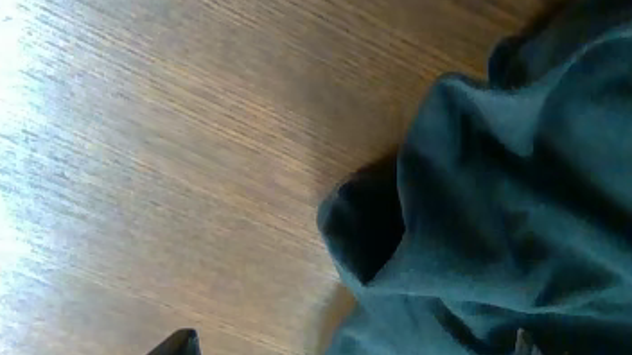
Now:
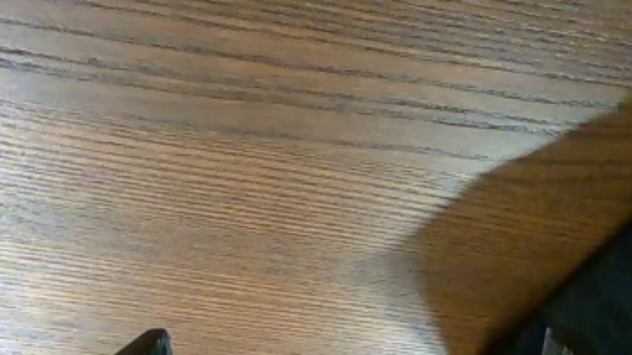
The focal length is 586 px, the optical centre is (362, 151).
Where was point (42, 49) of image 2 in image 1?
out of view
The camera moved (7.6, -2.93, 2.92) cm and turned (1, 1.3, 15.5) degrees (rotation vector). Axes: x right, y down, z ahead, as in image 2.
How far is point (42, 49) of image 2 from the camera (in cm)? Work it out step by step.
Match in image 1: out of view, so can't triangulate
Depth: about 14.1 cm
